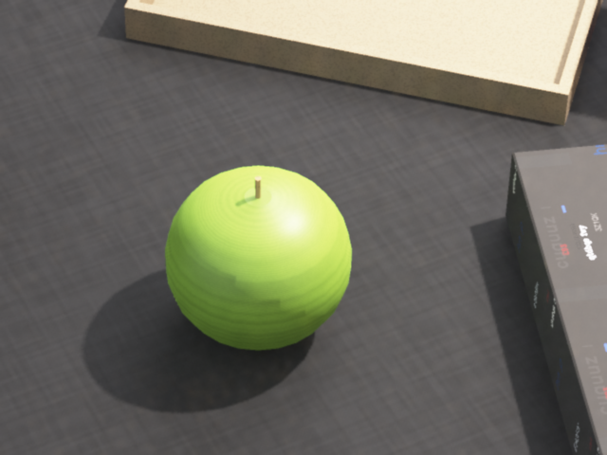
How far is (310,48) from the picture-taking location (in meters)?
1.05

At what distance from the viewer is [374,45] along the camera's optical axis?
1074mm

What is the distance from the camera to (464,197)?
100.7 centimetres

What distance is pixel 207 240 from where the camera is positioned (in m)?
0.90

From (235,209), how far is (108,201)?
0.12 m

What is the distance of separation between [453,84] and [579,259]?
14.5cm

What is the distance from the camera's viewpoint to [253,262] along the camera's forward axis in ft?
2.94

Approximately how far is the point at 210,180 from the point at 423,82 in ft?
0.52

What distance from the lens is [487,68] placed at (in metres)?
1.06

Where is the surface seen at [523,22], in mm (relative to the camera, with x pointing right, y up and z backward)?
(103, 97, -1086)

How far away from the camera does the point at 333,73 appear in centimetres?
105.8

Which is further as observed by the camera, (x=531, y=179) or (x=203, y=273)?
(x=531, y=179)

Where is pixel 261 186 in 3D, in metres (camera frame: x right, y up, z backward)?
(-0.017, 0.016, -0.912)

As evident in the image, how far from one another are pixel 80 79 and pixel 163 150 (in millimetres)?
62

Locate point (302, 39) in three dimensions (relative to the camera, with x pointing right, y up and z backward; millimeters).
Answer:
(-1, 86, -1052)

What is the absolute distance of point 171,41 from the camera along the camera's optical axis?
1073 mm

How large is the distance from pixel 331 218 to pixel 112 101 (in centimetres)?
17.3

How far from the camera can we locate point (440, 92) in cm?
104.8

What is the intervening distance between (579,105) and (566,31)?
0.05m
